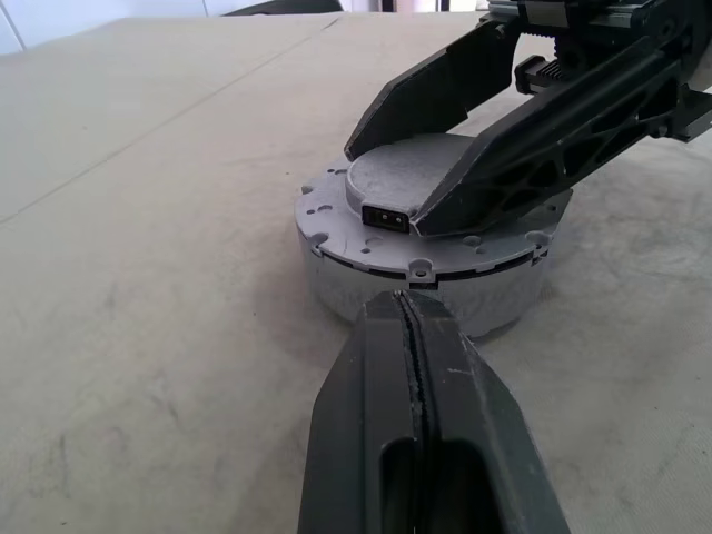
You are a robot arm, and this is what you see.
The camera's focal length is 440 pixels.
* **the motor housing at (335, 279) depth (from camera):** 0.125 meters
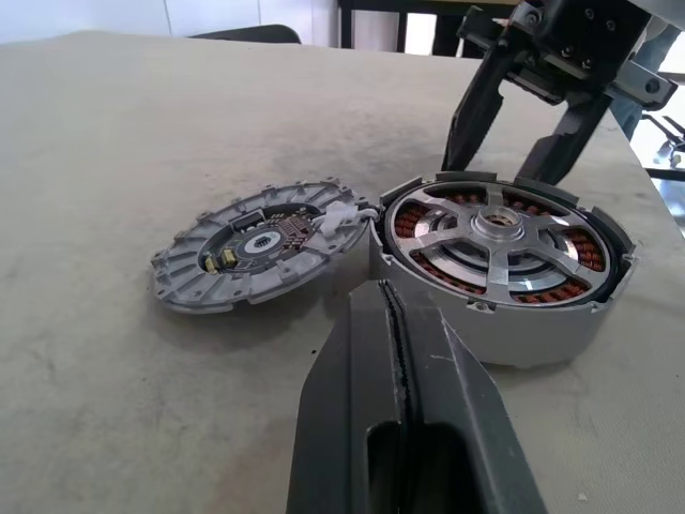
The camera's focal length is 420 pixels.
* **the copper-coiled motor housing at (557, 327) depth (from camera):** 0.116 meters
